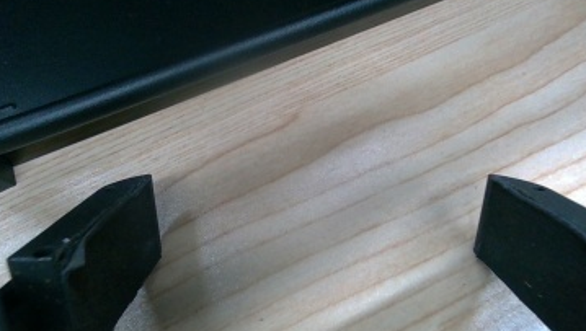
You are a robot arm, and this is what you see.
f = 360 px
Input: the depth at the spot at pixel <372, 216>? In inches, please. No need to be exact. Just the number.
Output: 7
Input: What's the 3D distance the spot at pixel <322, 189> to the spot at pixel <372, 216>? In inches, please. No need to be exact. Just the number.
Output: 1
Input: how far away is the spot at pixel <59, 124> from the camera in this shot
In inches, please. No need to be exact. Just the number.
Output: 7
Input: Length of the straight line joining the spot at pixel <405, 186> and the spot at pixel <495, 328>? In inches, please. No need to be exact. Just the number.
Output: 3
Input: Which object, the spot at pixel <426, 28> or the spot at pixel <495, 328>, has more distance to the camera?
Output: spot at pixel <426, 28>
Input: how far away is the spot at pixel <80, 137> from the camera in this shot
In inches, please. No need to be exact. Just the number.
Output: 7
Input: What depth does the camera see the spot at pixel <405, 186> at? In inches, please. No need to be exact. Just the number.
Output: 7
Input: If I'm looking through this camera, how far away is the spot at pixel <322, 189>? In inches, please. No need to be exact. Just the number.
Output: 7
